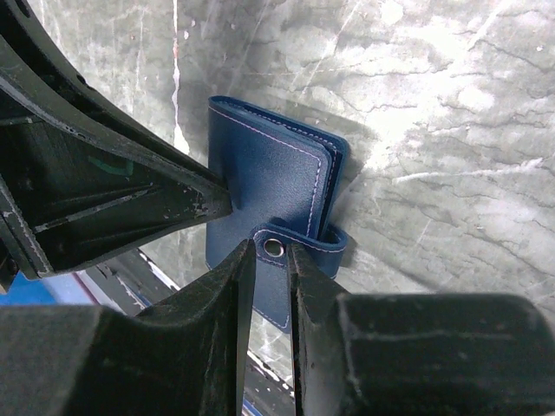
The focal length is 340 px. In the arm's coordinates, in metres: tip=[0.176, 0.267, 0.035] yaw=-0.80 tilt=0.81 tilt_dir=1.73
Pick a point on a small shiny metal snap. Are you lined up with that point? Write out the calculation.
Small shiny metal snap: pixel (274, 249)
Where the gripper would land, going straight down: (276, 244)
Gap right in the picture ≈ -0.003 m
Gap up in the picture ≈ -0.005 m
Picture right, in the arm's axes = (cos(yaw), sin(yaw)) = (cos(-0.80), sin(-0.80)) = (0.697, -0.717)
Picture up, in the arm's axes = (-sin(yaw), cos(yaw)) = (0.717, 0.697)
Move = gap right × picture right + gap up × picture up = -0.003 × (0.697, -0.717) + (-0.005) × (0.717, 0.697) = (-0.006, -0.001) m
Goal = tip + move = (0.176, 0.267) + (-0.006, -0.001) = (0.170, 0.266) m
Distance to move = √((-0.006)² + (-0.001)²) = 0.006 m
Lined up (within 0.02 m)? 0.006 < 0.02, so yes
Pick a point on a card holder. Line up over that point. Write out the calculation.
Card holder: pixel (280, 165)
Where the gripper would land, going straight down: (276, 244)
Gap right in the picture ≈ -0.004 m
Gap up in the picture ≈ 0.033 m
Picture right, in the arm's axes = (cos(yaw), sin(yaw)) = (cos(-0.80), sin(-0.80)) = (0.697, -0.717)
Picture up, in the arm's axes = (-sin(yaw), cos(yaw)) = (0.717, 0.697)
Move = gap right × picture right + gap up × picture up = -0.004 × (0.697, -0.717) + 0.033 × (0.717, 0.697) = (0.021, 0.026) m
Goal = tip + move = (0.176, 0.267) + (0.021, 0.026) = (0.197, 0.293) m
Distance to move = √(0.021² + 0.026²) = 0.033 m
Lined up before moving (within 0.02 m)? 0.033 ≥ 0.02, so no
